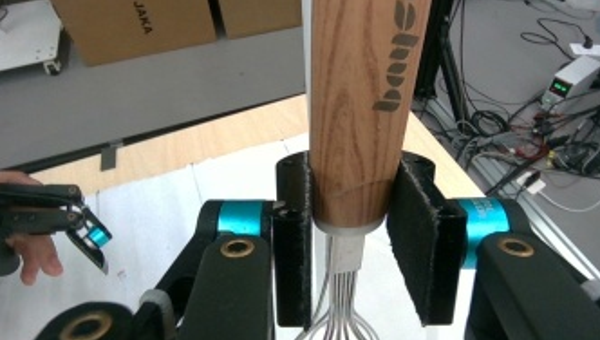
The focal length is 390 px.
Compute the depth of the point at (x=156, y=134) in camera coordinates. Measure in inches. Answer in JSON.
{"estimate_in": 60.0}
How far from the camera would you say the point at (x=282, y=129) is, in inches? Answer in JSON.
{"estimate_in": 23.2}
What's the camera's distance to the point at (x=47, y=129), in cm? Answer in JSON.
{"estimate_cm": 158.6}
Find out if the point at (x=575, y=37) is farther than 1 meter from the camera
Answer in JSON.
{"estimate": true}
